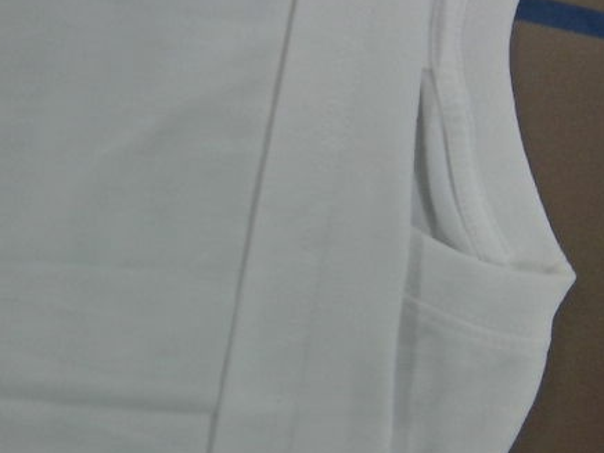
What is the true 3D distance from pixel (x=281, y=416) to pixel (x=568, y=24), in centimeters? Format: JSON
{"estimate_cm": 16.3}

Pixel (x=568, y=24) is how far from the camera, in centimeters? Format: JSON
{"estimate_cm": 22.2}

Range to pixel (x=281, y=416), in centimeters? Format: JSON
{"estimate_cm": 19.4}

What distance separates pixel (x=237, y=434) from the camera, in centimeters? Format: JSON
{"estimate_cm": 19.2}

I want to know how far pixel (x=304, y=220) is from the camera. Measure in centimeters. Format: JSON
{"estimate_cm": 19.8}

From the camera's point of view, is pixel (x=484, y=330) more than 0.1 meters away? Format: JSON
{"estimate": true}

